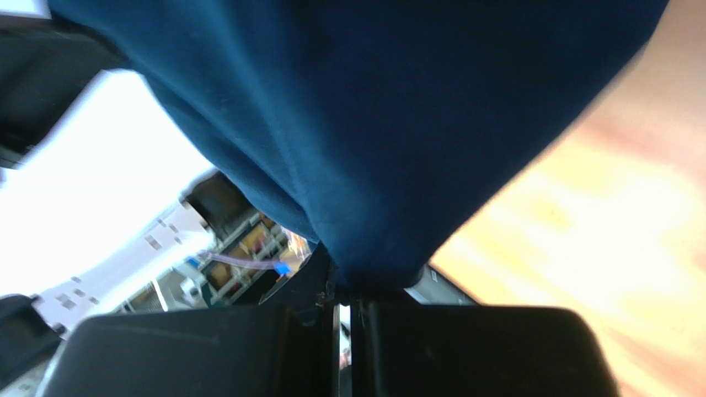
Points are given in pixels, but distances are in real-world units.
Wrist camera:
Distance between the point at (177, 349) and the point at (672, 137) please
Answer:
About 14.3 cm
Is the point at (676, 310) set back farther from the camera than the point at (177, 349)?
Answer:
Yes
Please report the distance between the lens and the point at (664, 94).
Answer:
About 10.2 cm
Give the depth of the point at (176, 248) relative to the camera.
Answer:
About 47.0 cm
Between the point at (493, 204) and the point at (672, 137), which is at greater depth?
Answer:
The point at (493, 204)
Looking at this photo, what's the depth of the point at (665, 349)?
Answer:
About 19.0 cm
